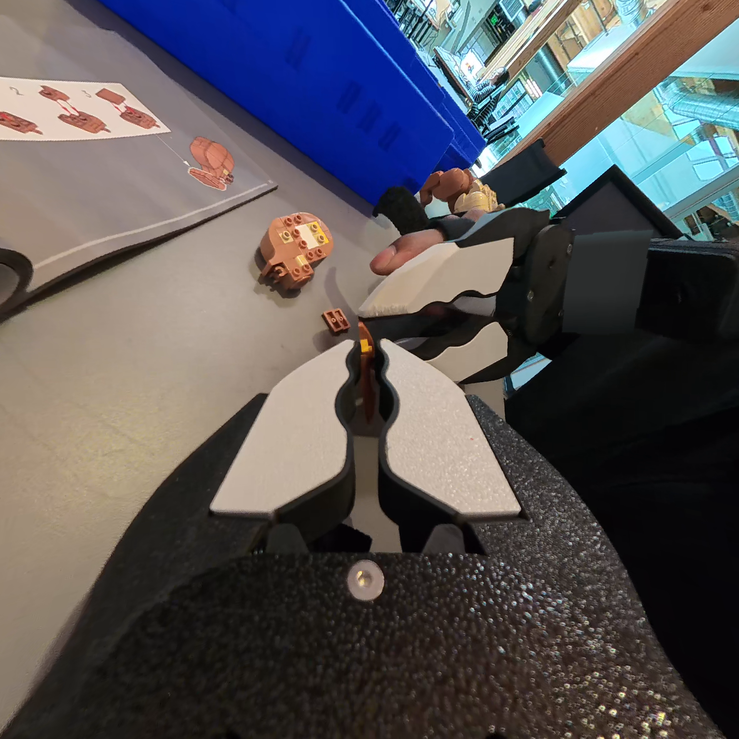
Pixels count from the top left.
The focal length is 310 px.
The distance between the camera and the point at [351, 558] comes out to 2.0in.
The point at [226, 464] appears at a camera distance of 2.8in.
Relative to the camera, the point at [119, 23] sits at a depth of 8.3in.
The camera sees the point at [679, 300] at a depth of 5.7in.
